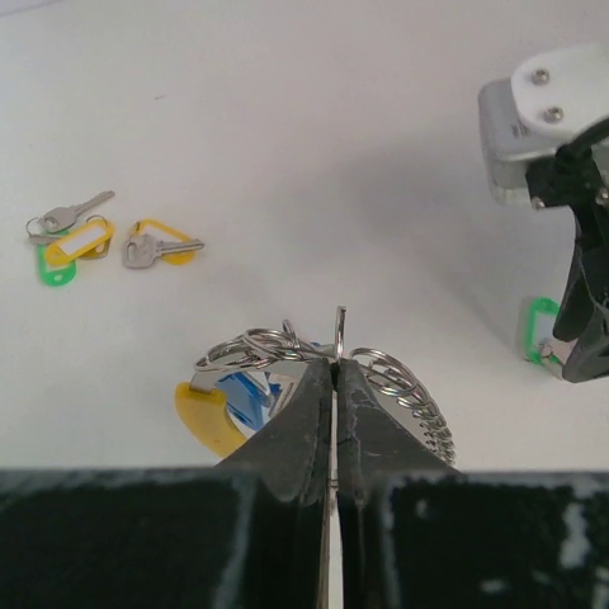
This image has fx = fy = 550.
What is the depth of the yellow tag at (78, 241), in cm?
34.9
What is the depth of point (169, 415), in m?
0.31
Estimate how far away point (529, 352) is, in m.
0.34
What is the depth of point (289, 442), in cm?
8.9
